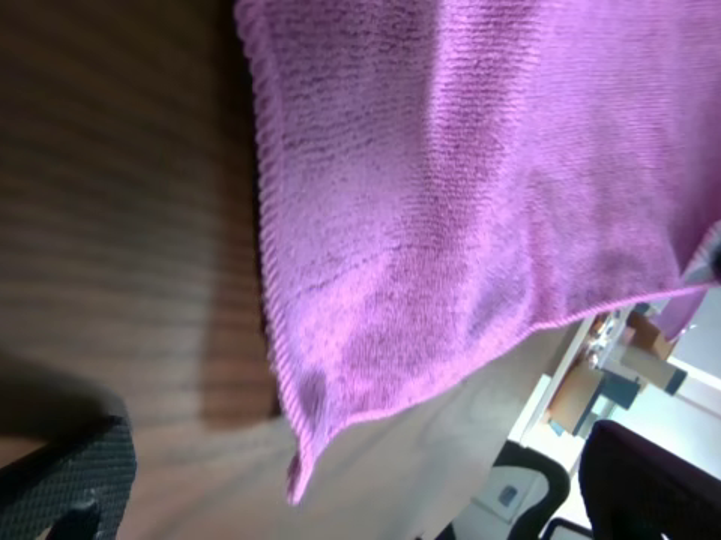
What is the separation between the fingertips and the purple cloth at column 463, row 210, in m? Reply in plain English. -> I'd put it at 0.093 m.
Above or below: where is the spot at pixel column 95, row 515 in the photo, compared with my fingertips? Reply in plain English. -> The spot at pixel column 95, row 515 appears below the fingertips in the photo.
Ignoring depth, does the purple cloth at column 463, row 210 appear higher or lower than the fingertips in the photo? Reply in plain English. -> The purple cloth at column 463, row 210 is higher in the photo.
